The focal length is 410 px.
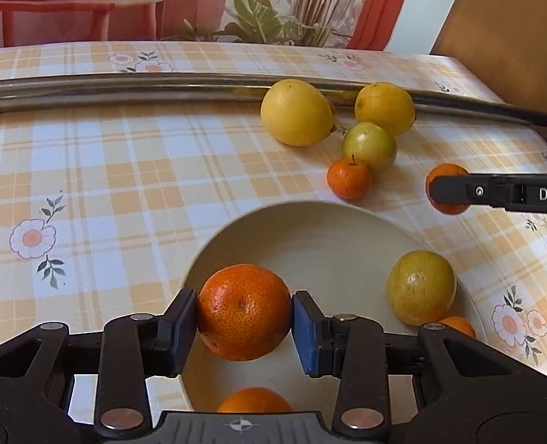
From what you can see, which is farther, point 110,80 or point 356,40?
point 356,40

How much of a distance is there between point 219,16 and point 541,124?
633mm

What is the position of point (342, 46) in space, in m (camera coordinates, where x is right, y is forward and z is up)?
(0.155, 0.818, 0.378)

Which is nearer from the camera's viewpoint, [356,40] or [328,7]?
[328,7]

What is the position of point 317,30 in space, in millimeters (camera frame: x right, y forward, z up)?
(98, 783, 396)

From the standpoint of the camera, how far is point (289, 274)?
0.256m

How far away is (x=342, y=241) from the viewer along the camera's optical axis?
28.2 cm

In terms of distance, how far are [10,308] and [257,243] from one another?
0.504 ft

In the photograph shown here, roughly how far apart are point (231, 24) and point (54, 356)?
30.79 inches

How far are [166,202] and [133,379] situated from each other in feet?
0.697

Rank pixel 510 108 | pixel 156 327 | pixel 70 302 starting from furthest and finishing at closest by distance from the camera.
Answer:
pixel 510 108, pixel 70 302, pixel 156 327

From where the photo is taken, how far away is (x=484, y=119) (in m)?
0.519

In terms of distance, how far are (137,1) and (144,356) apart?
0.723 metres

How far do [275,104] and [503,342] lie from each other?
267mm

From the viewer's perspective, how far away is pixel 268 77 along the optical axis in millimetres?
372

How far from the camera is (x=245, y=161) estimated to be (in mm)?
326

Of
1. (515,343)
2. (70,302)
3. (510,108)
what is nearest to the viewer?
(70,302)

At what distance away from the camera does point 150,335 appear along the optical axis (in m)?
0.102

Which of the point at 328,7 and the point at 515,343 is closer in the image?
the point at 515,343

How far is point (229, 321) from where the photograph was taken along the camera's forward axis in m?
0.137

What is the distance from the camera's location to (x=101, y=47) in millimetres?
395

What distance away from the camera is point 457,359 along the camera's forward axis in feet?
0.287

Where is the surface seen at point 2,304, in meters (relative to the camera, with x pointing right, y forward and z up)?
(-0.151, 0.191, -0.049)
